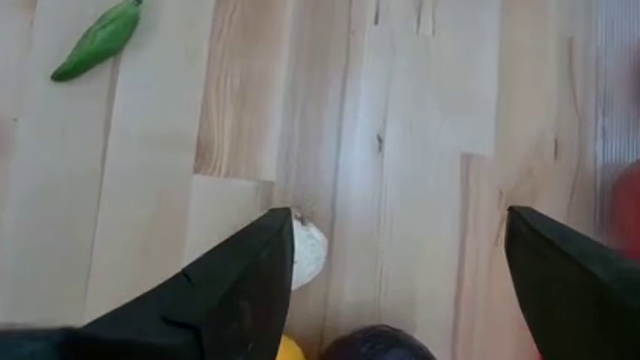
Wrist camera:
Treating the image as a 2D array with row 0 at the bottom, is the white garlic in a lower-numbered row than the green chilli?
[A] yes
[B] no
[A] yes
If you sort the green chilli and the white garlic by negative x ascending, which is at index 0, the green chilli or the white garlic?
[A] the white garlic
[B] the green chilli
[A] the white garlic
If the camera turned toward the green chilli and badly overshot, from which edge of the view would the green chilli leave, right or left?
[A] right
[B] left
[A] right
